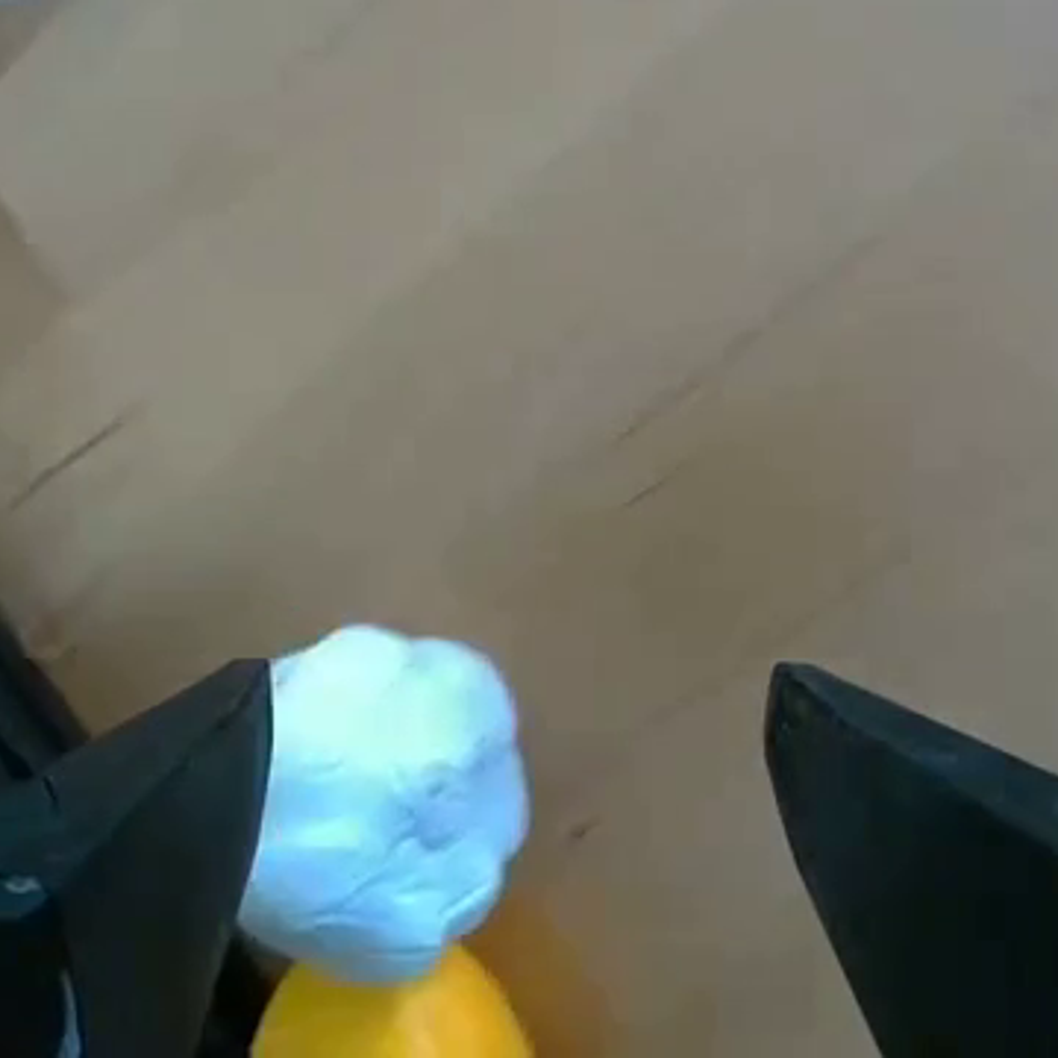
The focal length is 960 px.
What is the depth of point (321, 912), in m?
0.15
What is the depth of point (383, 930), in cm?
14.9
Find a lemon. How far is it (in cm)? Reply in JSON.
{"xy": [386, 1009], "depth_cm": 16.6}
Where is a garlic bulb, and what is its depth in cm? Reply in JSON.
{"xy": [386, 786], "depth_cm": 15.0}
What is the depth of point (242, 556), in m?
0.21
